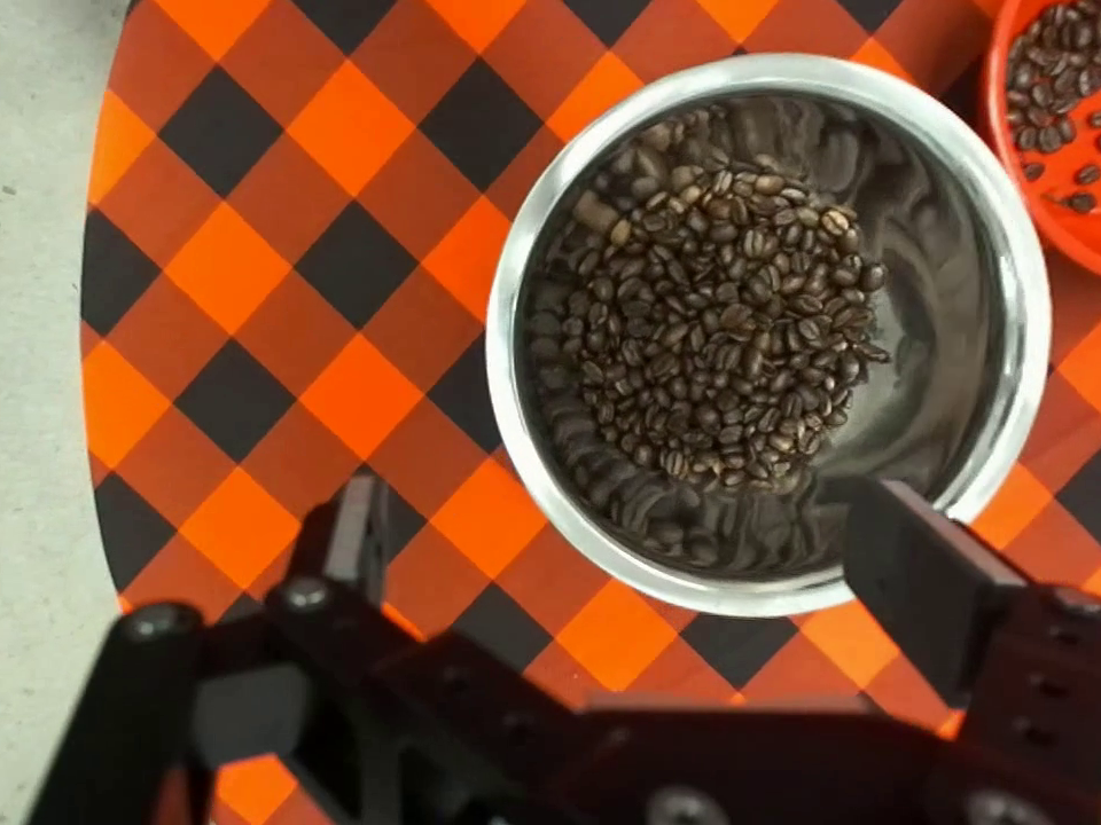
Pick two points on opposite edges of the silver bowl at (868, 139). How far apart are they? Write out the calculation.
Physical size ≈ 19.7 cm
Edges: (526, 487), (1005, 173)
Size in pixels = sqrt((1005 - 526)^2 + (487 - 173)^2) = 573 px
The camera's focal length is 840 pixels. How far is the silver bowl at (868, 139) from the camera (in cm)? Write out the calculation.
Distance = focal length * physical size / size in pixels = 840 * 19.7 / 573 = 28.9 cm
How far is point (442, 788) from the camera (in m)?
0.099
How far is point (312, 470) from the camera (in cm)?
37.7
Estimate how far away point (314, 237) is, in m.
0.365
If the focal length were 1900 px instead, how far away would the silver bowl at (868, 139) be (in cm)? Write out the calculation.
Distance = focal length * physical size / size in pixels = 1900 * 19.7 / 573 = 65.3 cm
